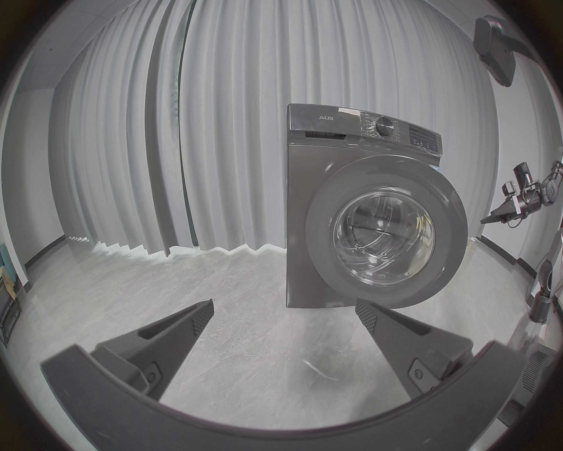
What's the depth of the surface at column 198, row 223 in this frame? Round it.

around 106 cm

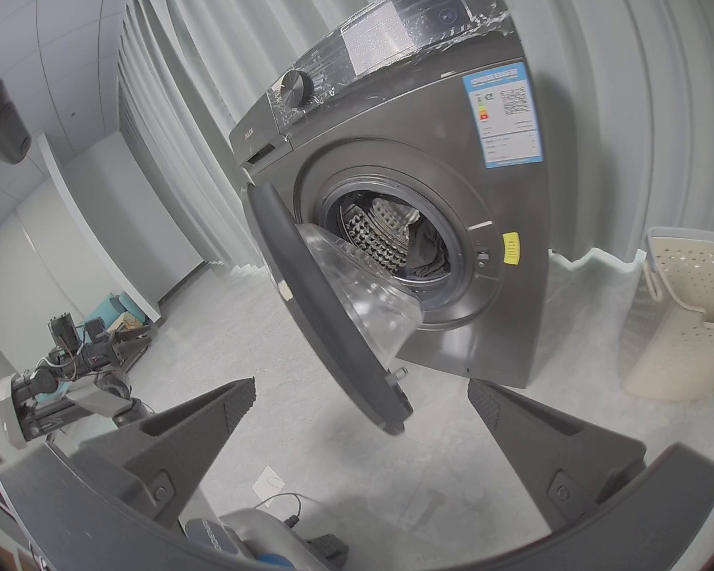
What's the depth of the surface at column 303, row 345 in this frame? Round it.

around 107 cm

